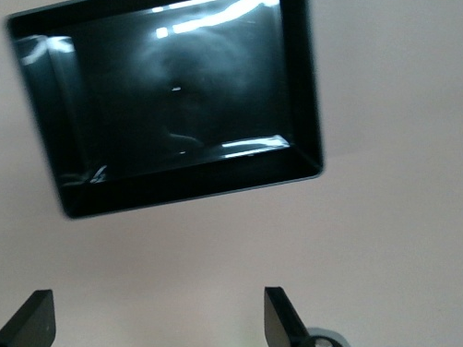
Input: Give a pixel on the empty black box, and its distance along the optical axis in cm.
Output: (191, 186), 47.0 centimetres
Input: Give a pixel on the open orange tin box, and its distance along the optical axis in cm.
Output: I'd need a view that shows the open orange tin box, and this one doesn't.
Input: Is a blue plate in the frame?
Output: No.
